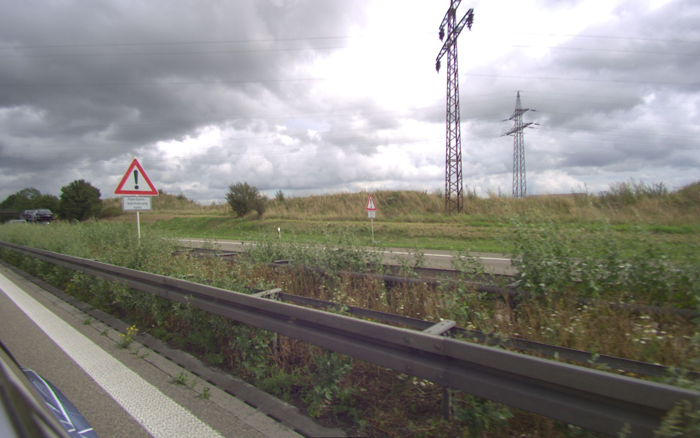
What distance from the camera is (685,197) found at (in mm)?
19403

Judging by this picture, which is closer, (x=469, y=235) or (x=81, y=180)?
(x=469, y=235)

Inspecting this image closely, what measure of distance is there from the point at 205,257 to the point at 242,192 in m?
29.4

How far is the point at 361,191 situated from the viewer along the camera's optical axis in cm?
3702

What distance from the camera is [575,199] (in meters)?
24.1

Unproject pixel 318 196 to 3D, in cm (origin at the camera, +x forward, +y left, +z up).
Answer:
(4049, 289, 234)

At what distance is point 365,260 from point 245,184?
108 ft

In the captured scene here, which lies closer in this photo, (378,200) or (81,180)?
(378,200)

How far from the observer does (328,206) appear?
36121mm

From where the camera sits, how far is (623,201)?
70.7 ft

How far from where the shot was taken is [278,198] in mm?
44002

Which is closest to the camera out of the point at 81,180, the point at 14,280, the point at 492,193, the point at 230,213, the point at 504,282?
the point at 504,282

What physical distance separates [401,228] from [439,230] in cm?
246

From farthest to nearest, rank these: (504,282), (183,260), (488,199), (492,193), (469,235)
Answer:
(492,193), (488,199), (469,235), (183,260), (504,282)

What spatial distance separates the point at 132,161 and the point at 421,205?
23726mm

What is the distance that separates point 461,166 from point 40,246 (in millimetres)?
23082

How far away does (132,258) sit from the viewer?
7565mm

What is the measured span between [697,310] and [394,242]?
1837 centimetres

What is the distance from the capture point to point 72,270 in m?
8.81

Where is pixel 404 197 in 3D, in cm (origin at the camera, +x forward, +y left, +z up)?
(3158, -518, 174)

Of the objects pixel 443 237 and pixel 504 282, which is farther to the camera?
pixel 443 237

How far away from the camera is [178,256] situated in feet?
27.2

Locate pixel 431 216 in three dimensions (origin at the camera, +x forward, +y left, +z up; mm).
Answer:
(27953, -6665, 96)
